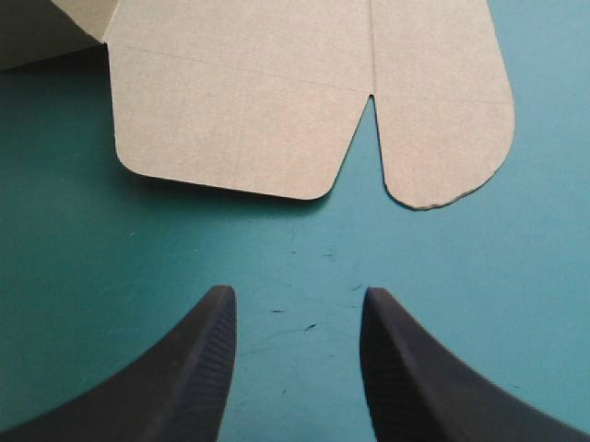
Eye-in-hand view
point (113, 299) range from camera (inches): 9.3
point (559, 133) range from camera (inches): 12.3
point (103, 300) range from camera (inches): 9.3
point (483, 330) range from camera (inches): 9.3
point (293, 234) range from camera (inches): 10.3
